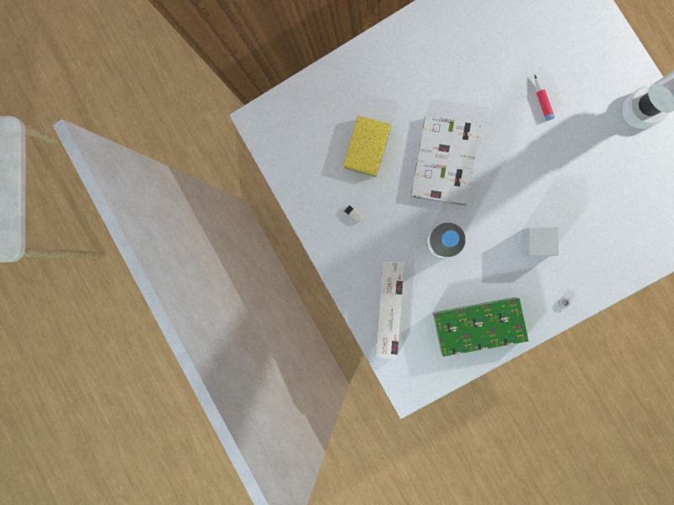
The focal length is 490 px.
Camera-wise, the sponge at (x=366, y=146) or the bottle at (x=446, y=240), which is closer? bottle
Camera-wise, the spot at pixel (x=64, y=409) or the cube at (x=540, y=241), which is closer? cube at (x=540, y=241)
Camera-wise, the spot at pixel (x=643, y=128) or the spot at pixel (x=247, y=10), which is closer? spot at pixel (x=643, y=128)
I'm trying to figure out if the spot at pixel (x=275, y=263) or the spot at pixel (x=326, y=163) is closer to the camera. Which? spot at pixel (x=326, y=163)
